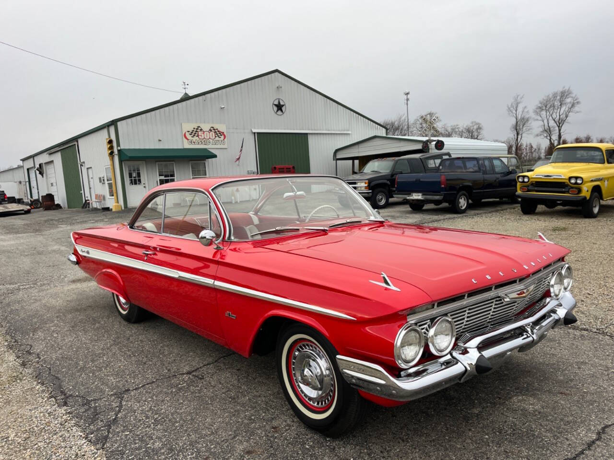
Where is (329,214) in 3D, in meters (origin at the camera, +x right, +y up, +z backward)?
(0.19, 0.13, -3.59)

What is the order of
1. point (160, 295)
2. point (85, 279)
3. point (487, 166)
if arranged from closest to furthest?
point (160, 295)
point (85, 279)
point (487, 166)

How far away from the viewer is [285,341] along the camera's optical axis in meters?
2.54

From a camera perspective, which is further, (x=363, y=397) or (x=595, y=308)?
(x=595, y=308)

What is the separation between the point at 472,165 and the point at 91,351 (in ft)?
39.9

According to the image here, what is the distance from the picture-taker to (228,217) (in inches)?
124

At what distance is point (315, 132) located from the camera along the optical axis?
24828 mm

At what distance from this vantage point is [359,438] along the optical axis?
7.83ft

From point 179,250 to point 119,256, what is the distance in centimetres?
118

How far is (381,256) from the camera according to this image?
98.3 inches

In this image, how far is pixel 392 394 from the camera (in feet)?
6.41

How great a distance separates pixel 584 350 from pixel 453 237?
1.53 metres

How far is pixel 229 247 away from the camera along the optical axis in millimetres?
2963

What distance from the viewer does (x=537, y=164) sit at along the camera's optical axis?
16719 mm

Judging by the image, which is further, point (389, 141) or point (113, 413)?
point (389, 141)

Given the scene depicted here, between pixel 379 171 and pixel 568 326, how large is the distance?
11606 mm

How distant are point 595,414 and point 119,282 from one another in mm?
4057

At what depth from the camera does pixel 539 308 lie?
8.91 ft

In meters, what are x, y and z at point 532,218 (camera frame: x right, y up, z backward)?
(5.87, 0.29, -10.82)

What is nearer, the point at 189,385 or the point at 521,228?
the point at 189,385

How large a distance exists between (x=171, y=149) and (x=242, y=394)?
748 inches

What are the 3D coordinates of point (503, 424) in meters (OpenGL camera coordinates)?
(1.16, -1.15, -2.45)

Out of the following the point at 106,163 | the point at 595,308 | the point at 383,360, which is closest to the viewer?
the point at 383,360
